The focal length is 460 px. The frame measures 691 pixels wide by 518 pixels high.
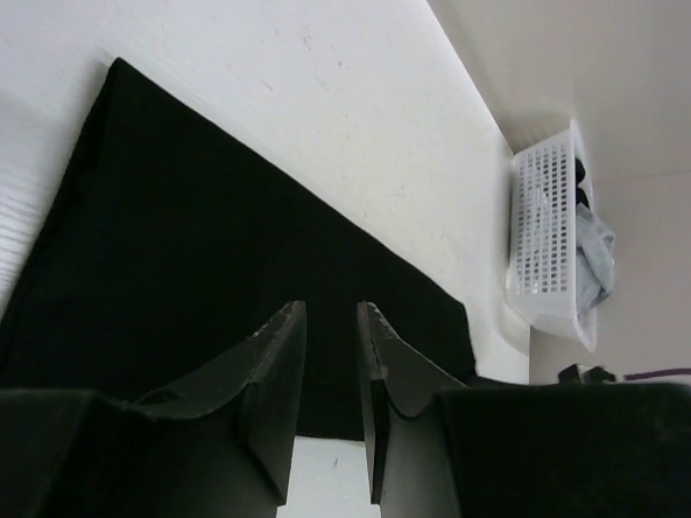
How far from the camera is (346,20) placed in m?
0.40

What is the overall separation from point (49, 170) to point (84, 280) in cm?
5.0

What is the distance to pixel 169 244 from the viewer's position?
239 mm

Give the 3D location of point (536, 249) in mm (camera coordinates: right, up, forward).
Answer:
(296, 15, 703)

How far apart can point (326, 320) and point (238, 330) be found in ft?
0.28

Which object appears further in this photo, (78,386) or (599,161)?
(599,161)

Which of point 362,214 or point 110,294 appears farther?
point 362,214

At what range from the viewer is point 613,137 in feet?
2.54

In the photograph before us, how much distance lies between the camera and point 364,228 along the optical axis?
0.40 meters

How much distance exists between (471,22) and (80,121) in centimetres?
55.1

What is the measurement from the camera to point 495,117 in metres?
0.76

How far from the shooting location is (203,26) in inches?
10.61

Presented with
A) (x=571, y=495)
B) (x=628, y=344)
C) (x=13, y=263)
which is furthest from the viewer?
(x=628, y=344)

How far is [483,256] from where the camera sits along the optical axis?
0.64m

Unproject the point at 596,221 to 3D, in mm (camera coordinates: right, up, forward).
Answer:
(442, 67, 798)

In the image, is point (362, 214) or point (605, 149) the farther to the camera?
point (605, 149)

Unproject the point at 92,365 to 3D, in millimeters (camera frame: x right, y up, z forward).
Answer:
(-115, -49, 205)

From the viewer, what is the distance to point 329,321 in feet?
1.12

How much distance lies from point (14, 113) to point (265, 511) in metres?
0.19

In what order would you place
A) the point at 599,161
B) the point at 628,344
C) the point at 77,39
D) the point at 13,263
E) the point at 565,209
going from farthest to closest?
the point at 599,161, the point at 628,344, the point at 565,209, the point at 77,39, the point at 13,263

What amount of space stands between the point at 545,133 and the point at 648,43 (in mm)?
207

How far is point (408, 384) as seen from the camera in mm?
80

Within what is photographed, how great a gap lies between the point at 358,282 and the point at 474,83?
45.7 cm
